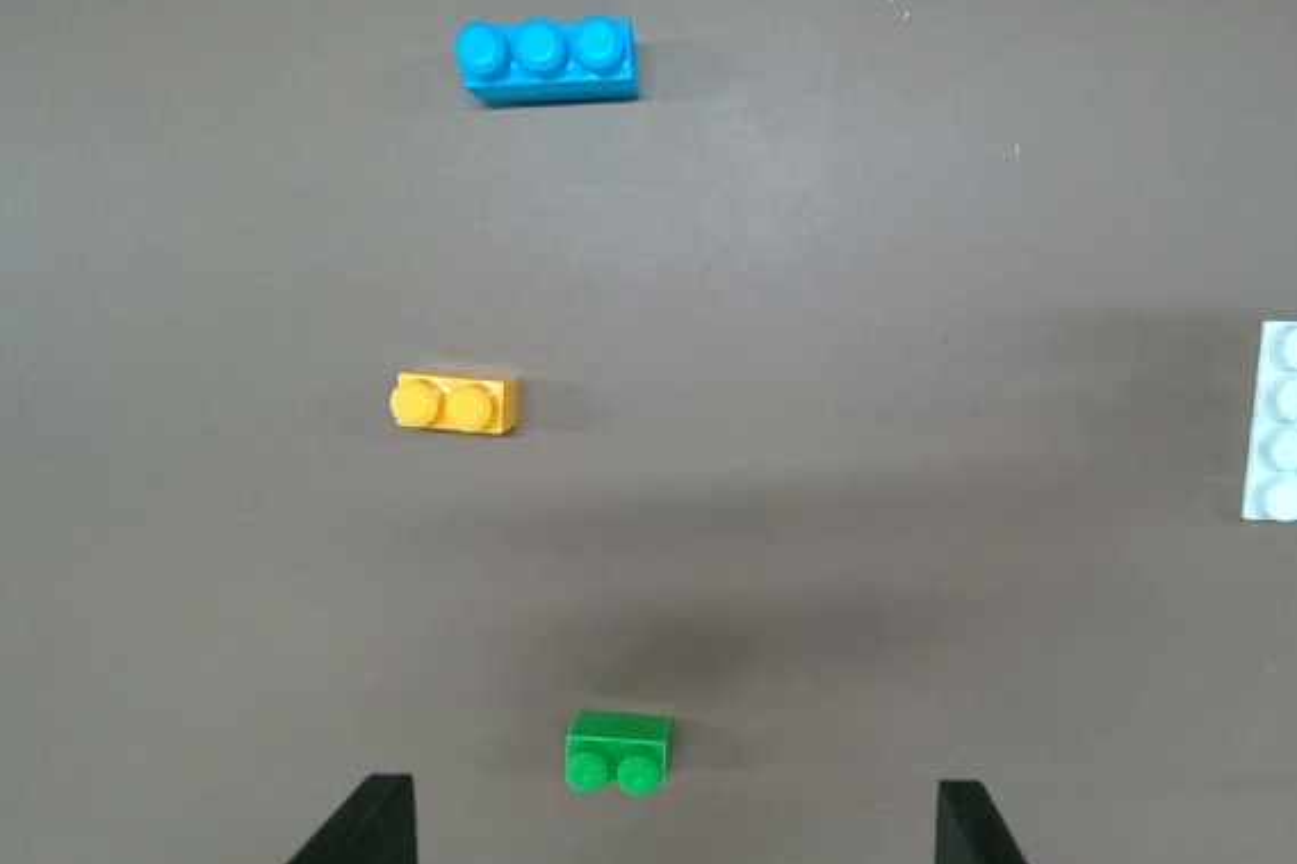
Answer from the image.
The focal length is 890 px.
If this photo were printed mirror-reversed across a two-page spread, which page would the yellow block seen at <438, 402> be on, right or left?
right
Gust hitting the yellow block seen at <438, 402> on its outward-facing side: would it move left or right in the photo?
right
